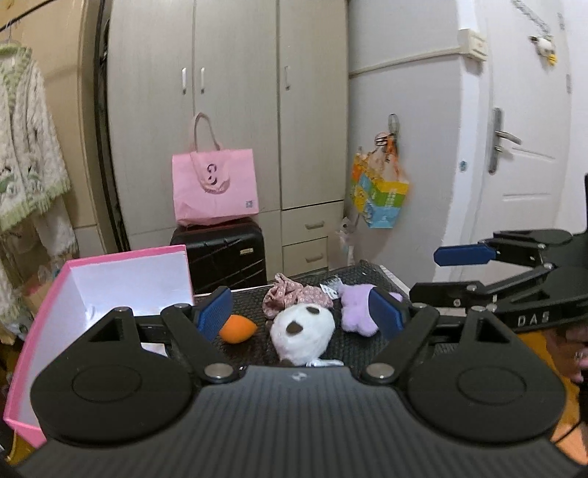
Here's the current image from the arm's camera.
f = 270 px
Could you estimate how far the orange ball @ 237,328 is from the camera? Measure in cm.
Roughly 33.5 cm.
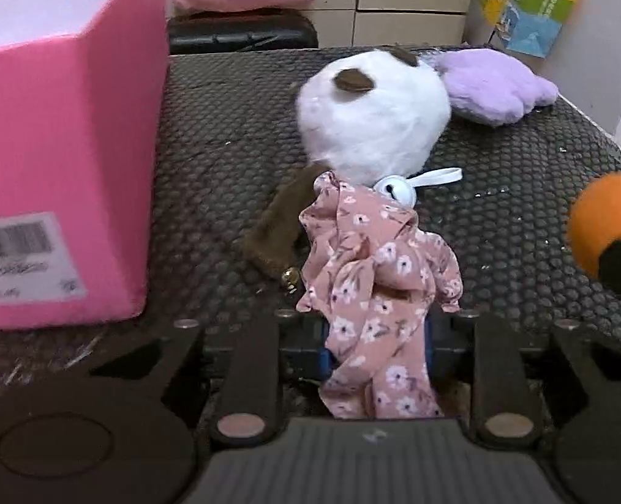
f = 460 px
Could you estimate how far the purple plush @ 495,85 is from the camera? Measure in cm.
Roughly 27.2 cm.
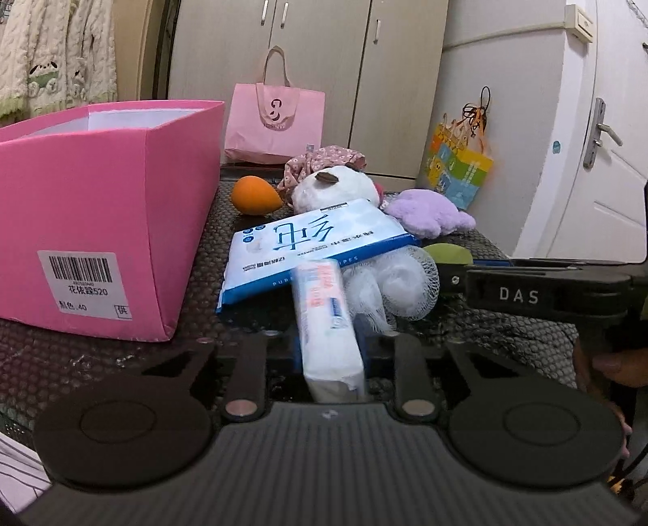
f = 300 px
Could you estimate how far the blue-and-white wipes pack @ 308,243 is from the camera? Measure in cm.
Roughly 18.9 cm.
